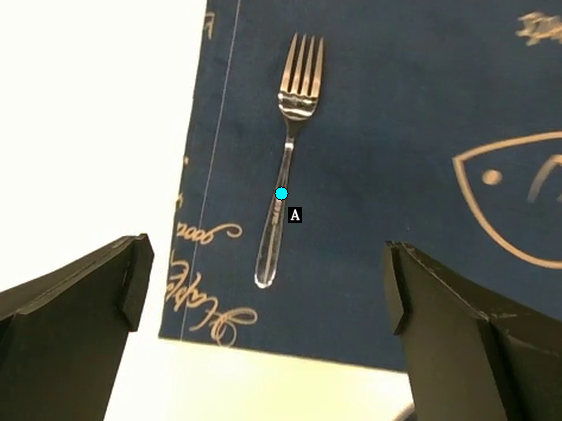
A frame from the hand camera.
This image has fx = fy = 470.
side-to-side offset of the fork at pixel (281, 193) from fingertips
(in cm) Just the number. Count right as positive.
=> 0.3
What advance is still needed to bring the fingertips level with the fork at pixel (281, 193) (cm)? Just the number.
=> 14.5
